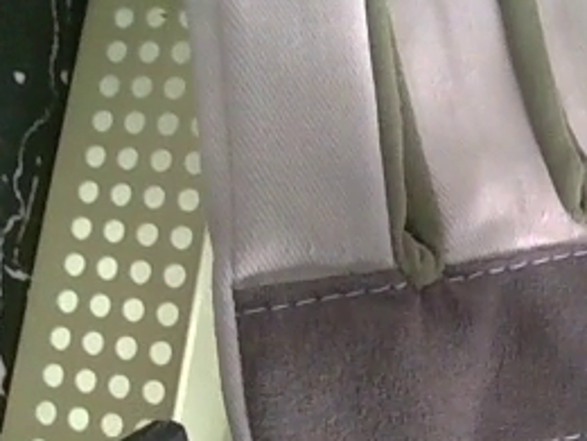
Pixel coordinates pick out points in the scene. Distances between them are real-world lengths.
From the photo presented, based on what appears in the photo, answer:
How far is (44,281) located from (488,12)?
256 millimetres

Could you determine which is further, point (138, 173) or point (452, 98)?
point (138, 173)

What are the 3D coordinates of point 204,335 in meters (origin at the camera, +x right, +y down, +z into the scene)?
(-0.039, 0.051, 0.397)

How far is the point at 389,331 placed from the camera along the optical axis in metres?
0.142

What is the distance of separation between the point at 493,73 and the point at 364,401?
6.2cm

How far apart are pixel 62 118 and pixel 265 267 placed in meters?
0.272

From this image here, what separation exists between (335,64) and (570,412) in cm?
7.1

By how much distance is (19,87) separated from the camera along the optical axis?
0.369 metres

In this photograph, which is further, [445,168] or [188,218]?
[188,218]

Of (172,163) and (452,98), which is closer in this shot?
(452,98)

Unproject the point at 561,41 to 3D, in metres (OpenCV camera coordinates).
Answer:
(0.051, -0.034, 0.168)

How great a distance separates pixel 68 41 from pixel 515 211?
285 mm

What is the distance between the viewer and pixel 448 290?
145mm

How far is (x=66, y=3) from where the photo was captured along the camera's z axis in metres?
0.392

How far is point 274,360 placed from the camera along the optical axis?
13.9cm

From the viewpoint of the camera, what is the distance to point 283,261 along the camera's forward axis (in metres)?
0.140

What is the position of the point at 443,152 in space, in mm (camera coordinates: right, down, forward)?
(25, -11, 149)

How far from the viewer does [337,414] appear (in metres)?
0.140

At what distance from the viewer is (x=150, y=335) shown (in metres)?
0.347

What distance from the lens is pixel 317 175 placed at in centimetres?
14.2
